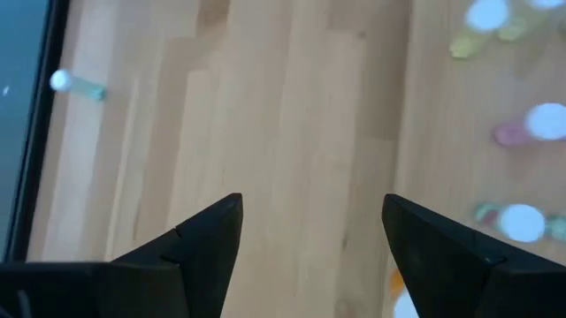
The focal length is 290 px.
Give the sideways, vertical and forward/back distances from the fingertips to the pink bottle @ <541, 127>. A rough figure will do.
Right: 7 in / up: 0 in / forward: 4 in
